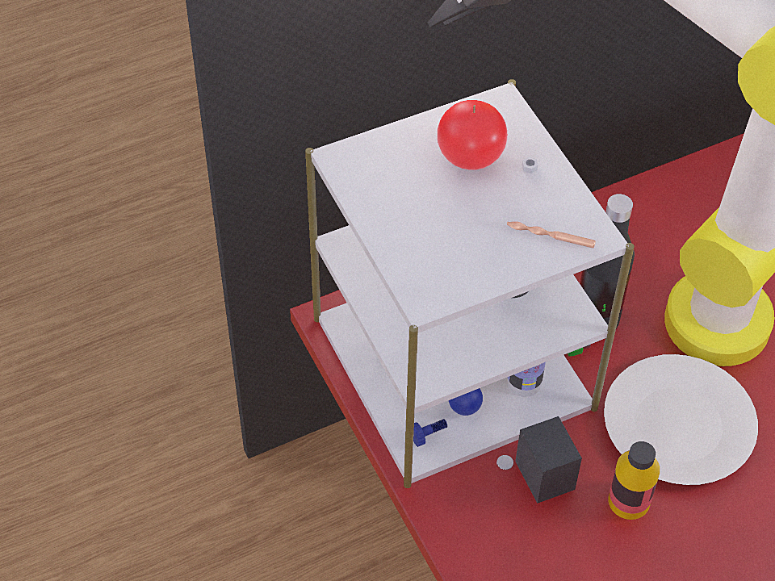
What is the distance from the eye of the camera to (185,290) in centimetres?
293.9

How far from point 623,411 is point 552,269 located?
340 mm

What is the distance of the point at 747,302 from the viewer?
5.994ft

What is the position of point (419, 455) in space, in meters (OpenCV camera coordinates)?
(0.039, 0.201, 1.848)

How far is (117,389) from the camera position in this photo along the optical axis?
2801mm

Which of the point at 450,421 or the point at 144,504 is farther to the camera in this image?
the point at 144,504

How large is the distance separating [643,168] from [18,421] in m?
1.207

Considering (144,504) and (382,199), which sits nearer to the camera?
(382,199)

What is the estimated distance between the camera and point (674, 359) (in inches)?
76.02

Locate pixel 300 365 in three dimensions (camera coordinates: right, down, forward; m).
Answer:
(-0.147, 0.128, 2.565)

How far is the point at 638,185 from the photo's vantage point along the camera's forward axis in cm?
212.8

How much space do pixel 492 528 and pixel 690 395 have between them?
0.318m

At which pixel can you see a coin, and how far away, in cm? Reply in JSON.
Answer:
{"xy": [504, 462], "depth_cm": 185.5}

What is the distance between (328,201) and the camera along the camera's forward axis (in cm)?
226.3

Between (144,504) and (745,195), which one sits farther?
(144,504)

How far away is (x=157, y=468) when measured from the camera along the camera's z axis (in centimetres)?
270.1

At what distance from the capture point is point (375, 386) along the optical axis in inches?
75.09

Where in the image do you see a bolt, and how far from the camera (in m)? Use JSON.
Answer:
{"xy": [426, 431], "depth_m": 1.847}

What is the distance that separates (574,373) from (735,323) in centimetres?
21.2
